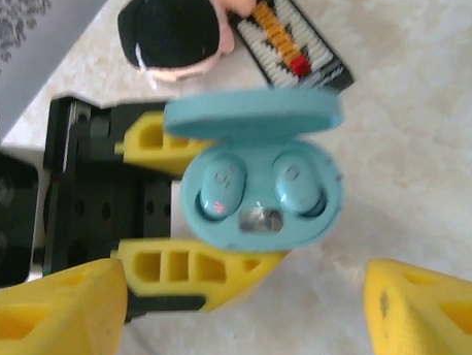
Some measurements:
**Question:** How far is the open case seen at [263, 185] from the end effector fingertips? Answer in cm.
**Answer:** I estimate 5.3 centimetres.

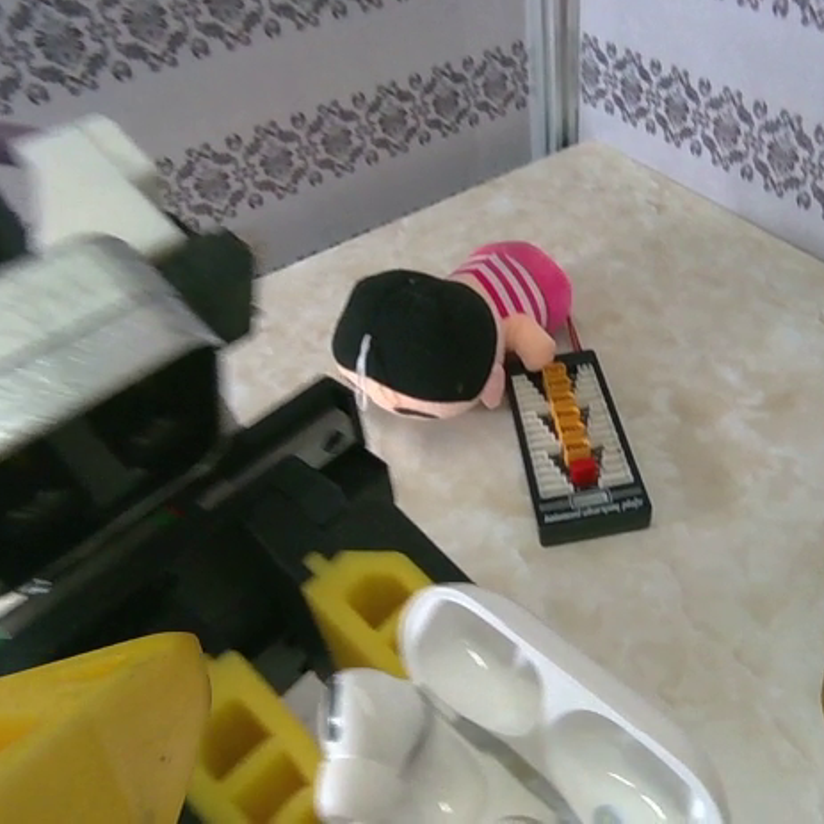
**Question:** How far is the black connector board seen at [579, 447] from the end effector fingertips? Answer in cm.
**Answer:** I estimate 34.2 centimetres.

